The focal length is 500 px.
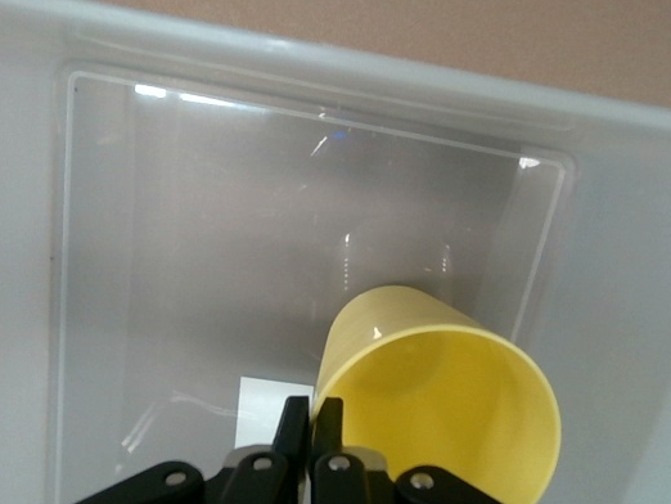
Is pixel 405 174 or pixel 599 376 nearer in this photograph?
pixel 405 174

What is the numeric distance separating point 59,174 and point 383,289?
0.149 metres

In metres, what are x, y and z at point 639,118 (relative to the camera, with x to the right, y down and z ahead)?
(0.069, -0.030, 0.111)

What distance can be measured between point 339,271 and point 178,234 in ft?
0.242

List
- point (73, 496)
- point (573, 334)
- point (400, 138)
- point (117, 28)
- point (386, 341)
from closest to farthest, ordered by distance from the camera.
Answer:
point (117, 28) → point (386, 341) → point (400, 138) → point (573, 334) → point (73, 496)

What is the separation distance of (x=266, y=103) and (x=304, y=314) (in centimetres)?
9.4

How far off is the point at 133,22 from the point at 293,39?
107 mm

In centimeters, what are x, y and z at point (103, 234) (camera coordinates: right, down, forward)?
(-10.3, -0.8, 22.3)

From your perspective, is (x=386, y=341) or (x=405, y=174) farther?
(x=405, y=174)

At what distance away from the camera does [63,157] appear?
0.701 ft

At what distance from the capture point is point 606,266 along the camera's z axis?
0.219 m

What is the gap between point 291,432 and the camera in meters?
0.136

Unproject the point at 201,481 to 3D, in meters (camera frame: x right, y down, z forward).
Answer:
(-0.030, 0.052, 0.112)

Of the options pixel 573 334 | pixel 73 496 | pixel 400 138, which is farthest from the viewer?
pixel 73 496

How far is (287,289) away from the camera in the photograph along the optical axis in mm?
227

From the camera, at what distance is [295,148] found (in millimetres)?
210

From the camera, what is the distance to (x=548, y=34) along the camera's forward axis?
197 millimetres

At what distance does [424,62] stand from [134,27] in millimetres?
126

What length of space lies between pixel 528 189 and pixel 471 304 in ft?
0.185

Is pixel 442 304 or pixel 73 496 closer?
pixel 442 304

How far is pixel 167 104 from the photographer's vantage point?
0.681 ft

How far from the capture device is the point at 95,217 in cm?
22.1

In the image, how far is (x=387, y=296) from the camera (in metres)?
0.204
